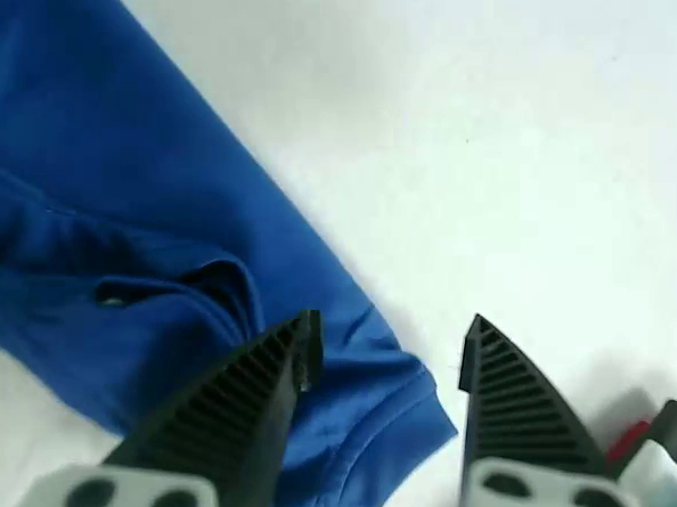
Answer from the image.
Operator: Camera distance of the spot at pixel column 402, row 472?
Robot: 7.3 inches.
Operator: Camera distance of the spot at pixel column 584, row 127?
Robot: 8.1 inches.
Operator: Camera distance of the spot at pixel column 484, row 391?
Robot: 3.9 inches.
Operator: Camera distance of the spot at pixel column 604, row 312?
Robot: 8.6 inches.
